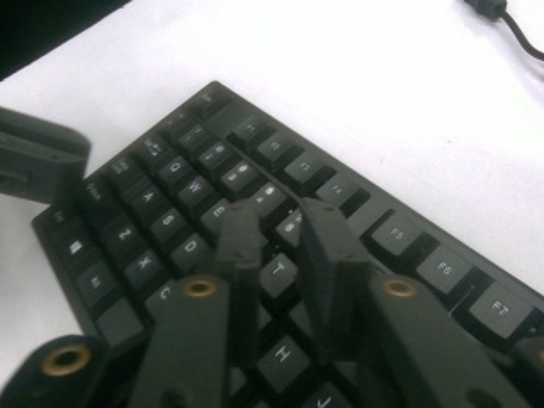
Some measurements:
**Question:** Estimate the camera's range to pixel (305,174). In meters, please. Leave out the unit.
**Answer:** 0.158

**Question:** what is distance of pixel (526,327) to the camera
In meters, please. Leave out the unit.
**Answer:** 0.113

**Question:** Roughly how far is pixel (526,327) from pixel (203,152) in the actual scene, in meters? Leave out the unit.
**Answer:** 0.142

**Question:** Check whether the distance from the camera to pixel (335,141) exceeds 0.33 m.
**Answer:** no

**Question:** Which is at a greater distance from the camera, pixel (203,152) or pixel (294,376)?
**Answer:** pixel (203,152)

